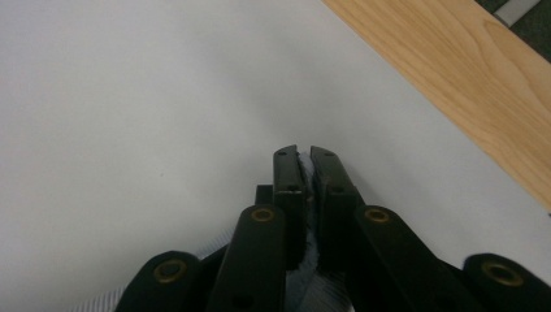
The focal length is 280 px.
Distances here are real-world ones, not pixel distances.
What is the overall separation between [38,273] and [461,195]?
6.84 inches

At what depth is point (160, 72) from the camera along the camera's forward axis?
0.129 m

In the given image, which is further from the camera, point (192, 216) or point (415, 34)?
point (415, 34)

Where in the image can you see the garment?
(306, 170)

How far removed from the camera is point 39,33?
0.128 metres

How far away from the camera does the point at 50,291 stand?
0.101 metres

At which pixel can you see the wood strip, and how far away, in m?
[468,83], 0.167 m

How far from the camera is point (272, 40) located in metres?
0.139

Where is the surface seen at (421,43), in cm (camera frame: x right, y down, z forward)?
(9.0, -6.9, 17.2)

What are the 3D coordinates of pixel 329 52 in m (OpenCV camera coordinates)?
(0.027, -0.051, 0.140)

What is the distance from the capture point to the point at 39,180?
0.111 m

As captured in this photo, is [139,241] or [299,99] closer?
[139,241]

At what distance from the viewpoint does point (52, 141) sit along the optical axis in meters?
0.116

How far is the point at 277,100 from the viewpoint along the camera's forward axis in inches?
5.12

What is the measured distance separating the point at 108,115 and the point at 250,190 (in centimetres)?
6.9

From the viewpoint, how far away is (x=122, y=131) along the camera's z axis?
119mm

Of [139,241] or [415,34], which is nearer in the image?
[139,241]

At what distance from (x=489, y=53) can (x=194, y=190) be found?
19.3 cm

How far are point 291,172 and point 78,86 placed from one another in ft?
0.342
